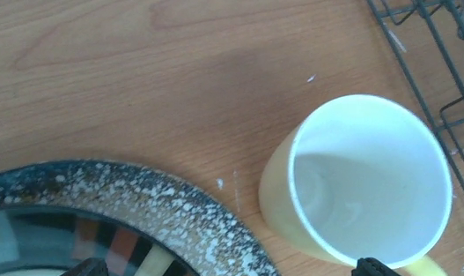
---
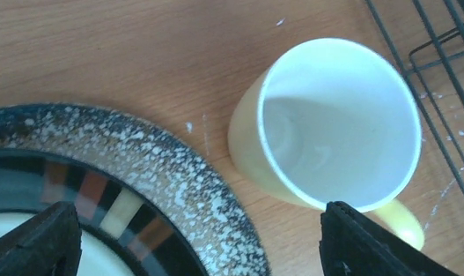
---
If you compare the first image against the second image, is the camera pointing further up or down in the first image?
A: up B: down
A
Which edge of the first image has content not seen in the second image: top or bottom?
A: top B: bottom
A
